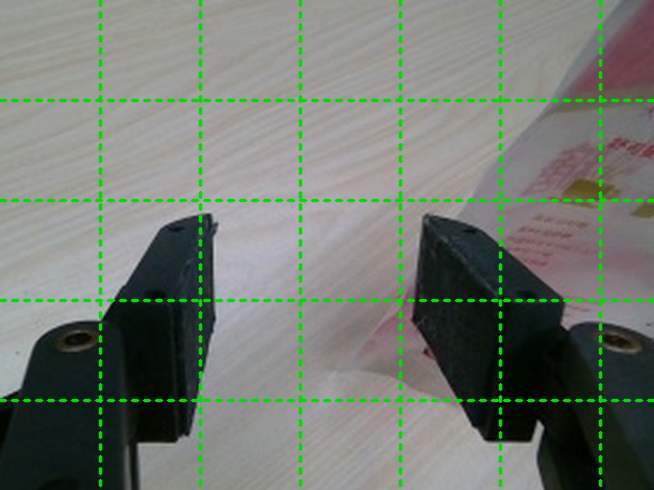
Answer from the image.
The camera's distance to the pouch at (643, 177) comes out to 12 centimeters.
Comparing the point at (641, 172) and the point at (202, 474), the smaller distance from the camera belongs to the point at (641, 172).
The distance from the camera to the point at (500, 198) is 12 centimeters.
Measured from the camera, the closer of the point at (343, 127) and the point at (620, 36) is the point at (620, 36).
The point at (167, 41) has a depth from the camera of 32 centimeters.
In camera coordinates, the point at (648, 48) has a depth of 9 centimeters.
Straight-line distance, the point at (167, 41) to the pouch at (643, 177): 28 centimeters.
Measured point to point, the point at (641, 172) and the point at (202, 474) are 16 centimeters apart.
